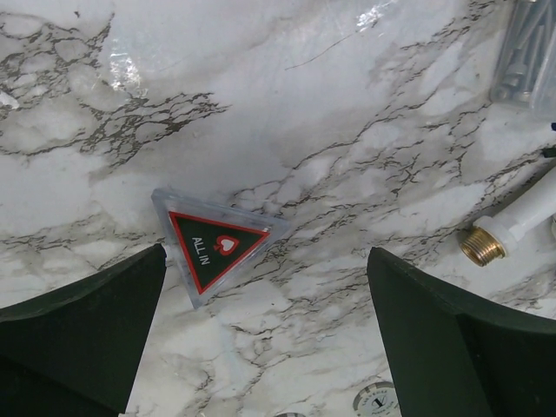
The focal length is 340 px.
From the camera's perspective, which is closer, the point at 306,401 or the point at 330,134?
the point at 330,134

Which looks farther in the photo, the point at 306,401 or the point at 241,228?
the point at 306,401

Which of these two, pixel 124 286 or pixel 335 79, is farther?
pixel 335 79

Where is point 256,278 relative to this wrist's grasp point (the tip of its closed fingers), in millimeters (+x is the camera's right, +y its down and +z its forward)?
(-8, 21, 54)

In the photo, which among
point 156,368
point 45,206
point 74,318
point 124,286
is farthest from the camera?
point 156,368

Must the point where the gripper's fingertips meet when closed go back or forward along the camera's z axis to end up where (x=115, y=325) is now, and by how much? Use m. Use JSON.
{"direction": "back", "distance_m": 0.044}

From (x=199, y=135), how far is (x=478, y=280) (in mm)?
212

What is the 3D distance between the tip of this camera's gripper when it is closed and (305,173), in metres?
0.056

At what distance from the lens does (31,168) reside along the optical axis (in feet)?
0.514

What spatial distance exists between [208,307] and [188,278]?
25 millimetres

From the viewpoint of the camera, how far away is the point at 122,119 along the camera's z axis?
0.155 meters

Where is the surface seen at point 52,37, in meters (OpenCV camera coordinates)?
(-0.094, -0.072, 0.138)

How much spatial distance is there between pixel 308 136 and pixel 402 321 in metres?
0.102

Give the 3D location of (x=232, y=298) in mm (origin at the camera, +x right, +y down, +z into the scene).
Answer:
(-29, 52, 206)

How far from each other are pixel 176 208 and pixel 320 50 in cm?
10.2

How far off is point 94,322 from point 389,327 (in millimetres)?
96

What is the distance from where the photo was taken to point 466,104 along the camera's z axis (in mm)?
184

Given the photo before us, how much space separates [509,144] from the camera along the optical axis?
0.652 ft

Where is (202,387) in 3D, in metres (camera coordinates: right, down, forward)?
(-0.053, 0.119, 0.231)

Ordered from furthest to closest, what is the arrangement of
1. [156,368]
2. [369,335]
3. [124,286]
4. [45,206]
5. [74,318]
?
[369,335] → [156,368] → [45,206] → [124,286] → [74,318]

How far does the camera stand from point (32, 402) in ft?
0.236

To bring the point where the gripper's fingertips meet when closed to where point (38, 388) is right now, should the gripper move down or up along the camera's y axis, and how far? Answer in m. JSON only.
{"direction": "down", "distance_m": 0.019}

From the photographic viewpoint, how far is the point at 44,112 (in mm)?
148

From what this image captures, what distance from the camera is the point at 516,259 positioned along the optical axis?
0.779 ft

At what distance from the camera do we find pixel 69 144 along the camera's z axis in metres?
0.155

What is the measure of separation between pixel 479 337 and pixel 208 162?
0.137m

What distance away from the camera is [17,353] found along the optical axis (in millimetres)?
66
